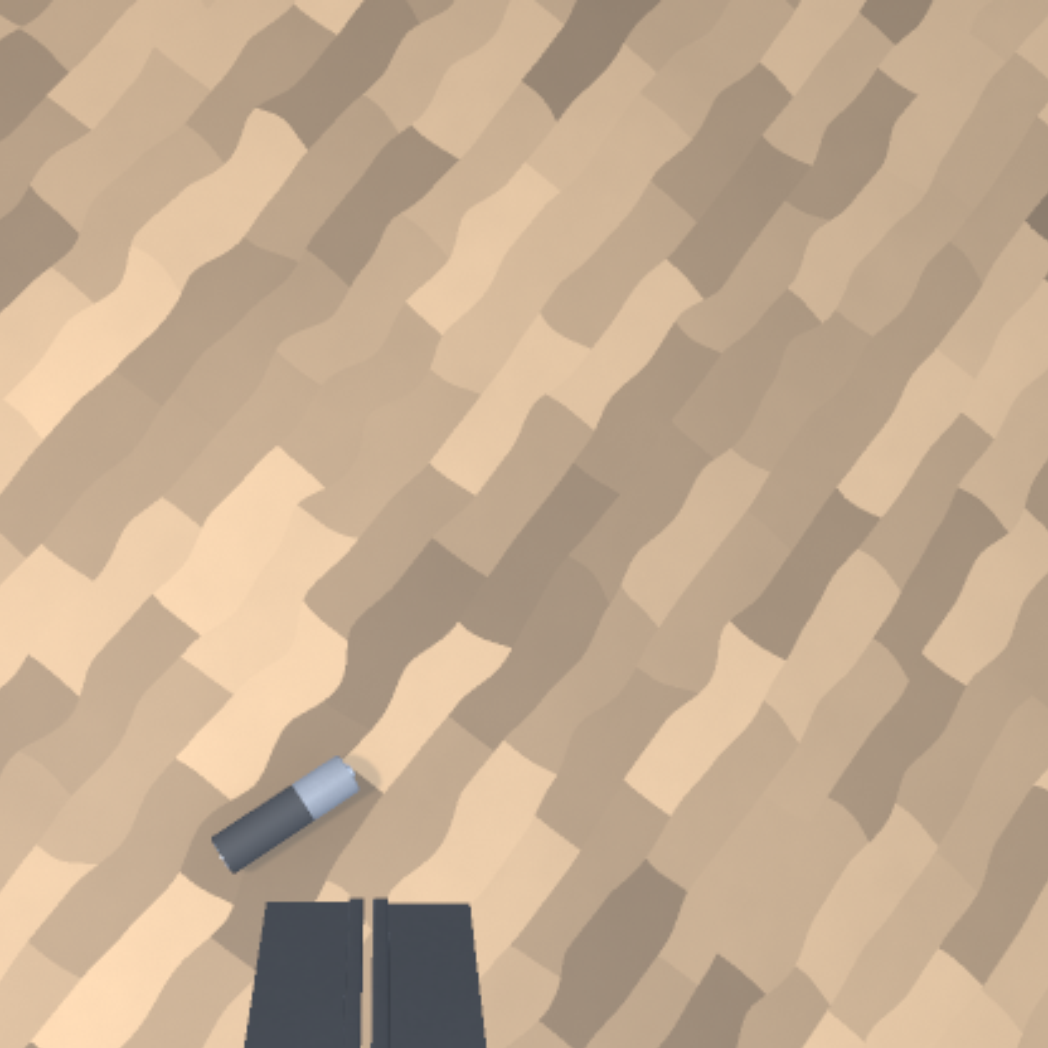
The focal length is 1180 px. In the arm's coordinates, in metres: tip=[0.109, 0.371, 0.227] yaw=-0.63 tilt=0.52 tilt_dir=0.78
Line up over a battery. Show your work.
Battery: pixel (285, 814)
Going straight down, the gripper lands at: (295, 826)
Offset right in the image ≈ -0.003 m
Offset up in the image ≈ 0.004 m
Image right, in the arm's axes = (cos(yaw), sin(yaw)) = (cos(-0.63), sin(-0.63)) = (0.808, -0.589)
Image up, in the arm's axes = (-sin(yaw), cos(yaw)) = (0.589, 0.808)
Move = offset right × image right + offset up × image up = -0.003 × (0.808, -0.589) + 0.004 × (0.589, 0.808) = (0.000, 0.005) m
New position = tip + move = (0.109, 0.371) + (0.000, 0.005) = (0.109, 0.376) m
Length of the move = √(0.000² + 0.005²) = 0.005 m
Lined up to begin with (within 0.02 m)? 0.005 < 0.02, so yes
